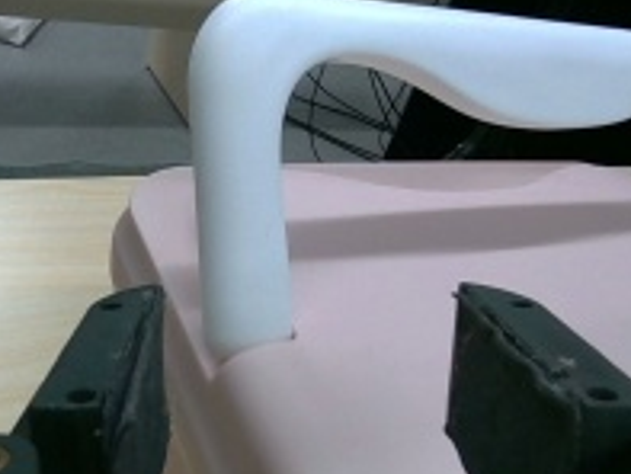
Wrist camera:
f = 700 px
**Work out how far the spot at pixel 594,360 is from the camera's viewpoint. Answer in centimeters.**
8.3 centimeters or so.

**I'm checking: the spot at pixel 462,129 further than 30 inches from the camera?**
Yes.

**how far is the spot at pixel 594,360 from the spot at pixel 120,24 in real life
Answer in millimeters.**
1612 millimeters or so.

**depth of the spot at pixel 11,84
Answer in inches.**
The depth is 74.9 inches.

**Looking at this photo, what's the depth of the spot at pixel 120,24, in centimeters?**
Close to 154.6 centimeters.

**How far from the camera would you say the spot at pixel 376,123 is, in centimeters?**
About 210.9 centimeters.

